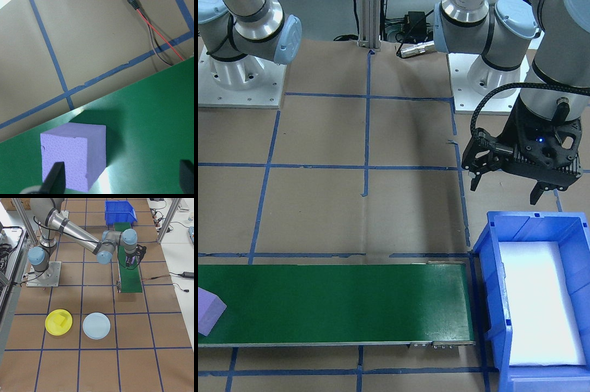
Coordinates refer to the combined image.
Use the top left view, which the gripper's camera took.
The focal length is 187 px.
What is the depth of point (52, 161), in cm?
22.3
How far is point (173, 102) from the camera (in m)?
0.224
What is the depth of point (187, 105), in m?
0.218
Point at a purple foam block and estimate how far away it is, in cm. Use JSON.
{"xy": [74, 160], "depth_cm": 21.1}
